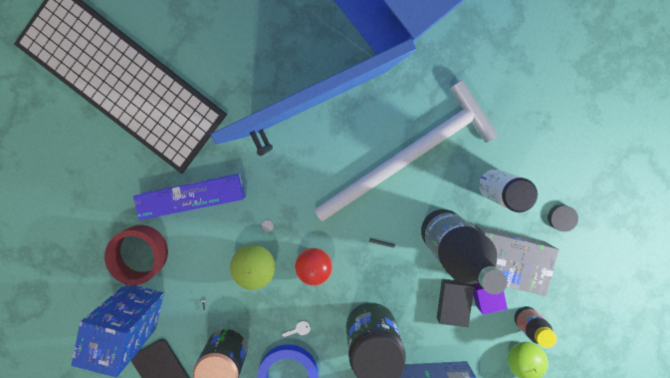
Give an estimate of the distance between the cap at (562, 217) and the point at (452, 127). [cm] -> 24.6 centimeters
Give an estimate of the distance between the point at (519, 217) and the point at (363, 121). [cm] -> 31.7 centimeters
Give an estimate of the distance between the bottle at (535, 326) and the point at (529, 186). [cm] -> 24.9 centimeters
Give an estimate of the distance between the point at (422, 46) and the point at (244, 267). [cm] -> 47.4 centimeters
Along the viewing direction, how far away is the cap at (562, 217), in cm? -> 95.5 centimeters
What's the distance to the point at (529, 186) from the camera position, in cm? -> 82.9 centimeters
